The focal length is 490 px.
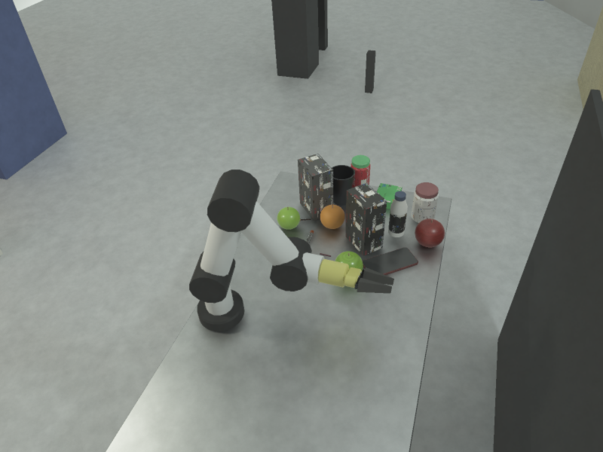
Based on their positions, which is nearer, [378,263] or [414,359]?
[414,359]

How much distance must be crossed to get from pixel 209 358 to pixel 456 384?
102.0cm

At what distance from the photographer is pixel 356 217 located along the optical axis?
1294mm

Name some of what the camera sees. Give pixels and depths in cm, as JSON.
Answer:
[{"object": "jar", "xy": [361, 169], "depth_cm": 147.1}, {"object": "box", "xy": [315, 184], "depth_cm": 137.9}, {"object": "phone", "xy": [391, 261], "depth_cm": 130.9}]

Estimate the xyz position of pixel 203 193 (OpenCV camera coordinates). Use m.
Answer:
(-0.537, -0.179, 2.661)

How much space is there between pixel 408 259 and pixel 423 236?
73mm

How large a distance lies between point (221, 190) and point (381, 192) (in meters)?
0.708

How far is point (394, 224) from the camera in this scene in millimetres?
1365

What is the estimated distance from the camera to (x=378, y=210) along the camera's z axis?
1259 millimetres

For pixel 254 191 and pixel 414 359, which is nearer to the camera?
pixel 254 191

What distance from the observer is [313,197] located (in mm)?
1406

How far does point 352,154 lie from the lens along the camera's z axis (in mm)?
2884

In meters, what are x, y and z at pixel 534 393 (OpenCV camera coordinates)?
(0.567, 0.408, 1.186)

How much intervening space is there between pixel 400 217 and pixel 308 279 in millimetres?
387

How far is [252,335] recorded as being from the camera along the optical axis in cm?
115.7

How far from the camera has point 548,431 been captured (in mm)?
1022

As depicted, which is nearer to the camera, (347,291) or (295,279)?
(295,279)

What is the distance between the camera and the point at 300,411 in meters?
1.008
